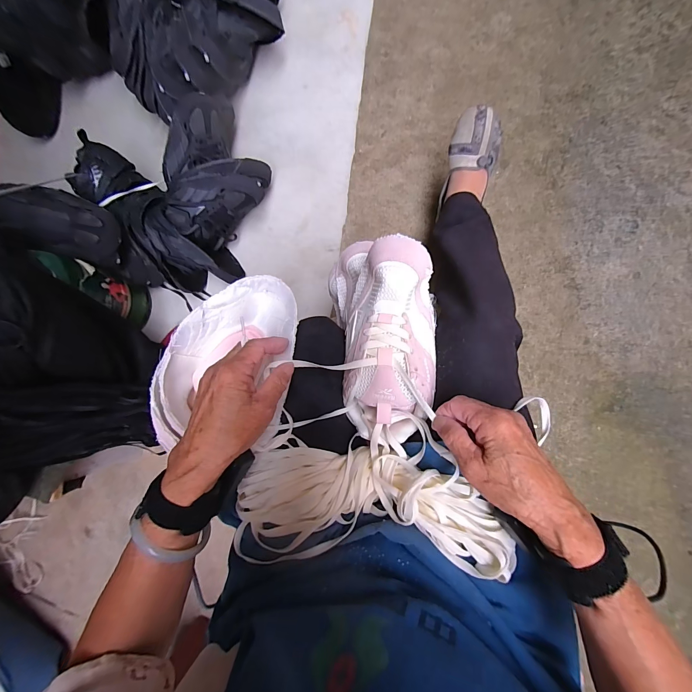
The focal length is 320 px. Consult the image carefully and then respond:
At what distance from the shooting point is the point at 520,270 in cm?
67.3

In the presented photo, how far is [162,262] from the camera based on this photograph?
2.259ft

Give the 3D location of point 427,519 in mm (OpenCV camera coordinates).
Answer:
(82, 176, 324)

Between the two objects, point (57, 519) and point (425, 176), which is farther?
point (57, 519)

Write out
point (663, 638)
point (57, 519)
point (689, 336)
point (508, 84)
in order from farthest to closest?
point (57, 519), point (508, 84), point (689, 336), point (663, 638)

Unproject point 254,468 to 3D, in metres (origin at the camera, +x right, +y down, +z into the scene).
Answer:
(-0.107, 0.143, 0.373)

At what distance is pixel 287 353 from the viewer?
1.194 ft

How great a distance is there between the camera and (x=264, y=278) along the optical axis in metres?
0.378

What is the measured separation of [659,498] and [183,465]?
0.863 meters

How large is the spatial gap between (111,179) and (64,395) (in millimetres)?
452

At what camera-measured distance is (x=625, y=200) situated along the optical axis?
641 millimetres

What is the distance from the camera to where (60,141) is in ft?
2.825

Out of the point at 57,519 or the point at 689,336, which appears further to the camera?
the point at 57,519

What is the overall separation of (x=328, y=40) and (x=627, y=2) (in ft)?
2.027

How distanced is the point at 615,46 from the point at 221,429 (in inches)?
40.09

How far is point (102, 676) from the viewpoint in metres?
0.227

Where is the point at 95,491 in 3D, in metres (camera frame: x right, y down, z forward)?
(-0.739, 0.429, 0.945)

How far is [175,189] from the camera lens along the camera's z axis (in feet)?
2.187

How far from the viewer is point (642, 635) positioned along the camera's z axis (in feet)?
0.685

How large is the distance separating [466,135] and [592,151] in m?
0.327

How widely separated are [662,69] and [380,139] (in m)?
0.560

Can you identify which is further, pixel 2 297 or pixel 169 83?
pixel 169 83

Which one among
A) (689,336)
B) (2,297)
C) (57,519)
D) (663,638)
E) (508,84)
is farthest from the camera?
(57,519)
